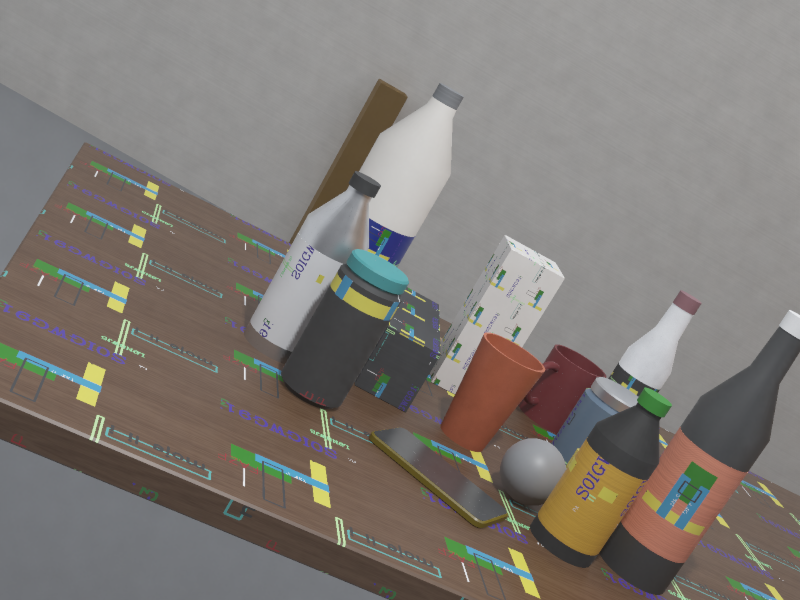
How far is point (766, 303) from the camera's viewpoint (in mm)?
4559

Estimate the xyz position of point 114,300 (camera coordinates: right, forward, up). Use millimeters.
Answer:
(-267, 1083, 0)

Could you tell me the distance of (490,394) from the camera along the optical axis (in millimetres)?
1199

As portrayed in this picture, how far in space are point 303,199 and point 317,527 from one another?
12.382 ft

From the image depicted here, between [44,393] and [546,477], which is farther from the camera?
[546,477]

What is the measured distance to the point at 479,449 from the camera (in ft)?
4.037

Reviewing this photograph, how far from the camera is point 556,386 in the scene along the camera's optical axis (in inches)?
56.28

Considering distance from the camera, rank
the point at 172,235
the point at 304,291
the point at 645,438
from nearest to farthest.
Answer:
the point at 645,438 → the point at 304,291 → the point at 172,235

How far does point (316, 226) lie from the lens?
3.717 ft

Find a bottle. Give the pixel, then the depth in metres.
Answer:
(602, 482), 1.066 metres

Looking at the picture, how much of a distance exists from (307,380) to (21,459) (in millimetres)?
1327

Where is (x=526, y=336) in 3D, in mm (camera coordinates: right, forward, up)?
(148, 1352, -43)

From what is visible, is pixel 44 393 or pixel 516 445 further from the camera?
pixel 516 445

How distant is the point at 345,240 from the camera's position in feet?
3.708

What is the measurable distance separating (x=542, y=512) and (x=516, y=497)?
44 millimetres

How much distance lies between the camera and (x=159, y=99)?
14.947 ft

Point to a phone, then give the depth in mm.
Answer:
(439, 477), 1087 mm

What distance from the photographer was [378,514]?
0.966 meters

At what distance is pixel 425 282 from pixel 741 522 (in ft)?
10.368
